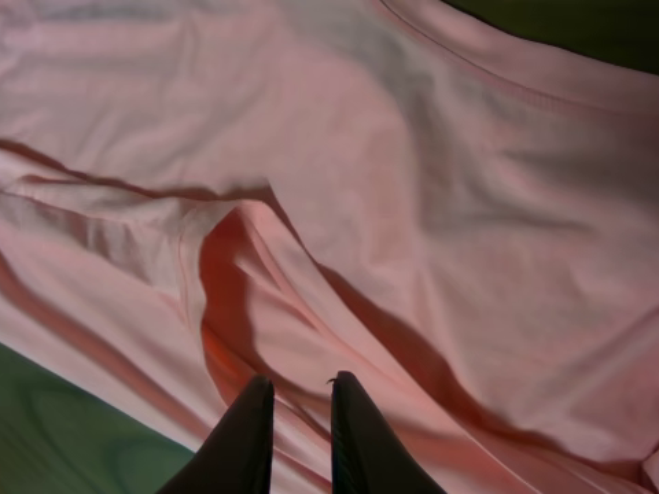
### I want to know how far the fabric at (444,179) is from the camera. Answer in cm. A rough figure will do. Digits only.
19

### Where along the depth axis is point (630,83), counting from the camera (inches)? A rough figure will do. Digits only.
7

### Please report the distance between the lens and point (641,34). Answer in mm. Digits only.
164

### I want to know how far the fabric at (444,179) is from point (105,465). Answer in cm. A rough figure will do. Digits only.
29

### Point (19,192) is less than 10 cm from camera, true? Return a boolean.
False

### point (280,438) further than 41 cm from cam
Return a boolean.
False

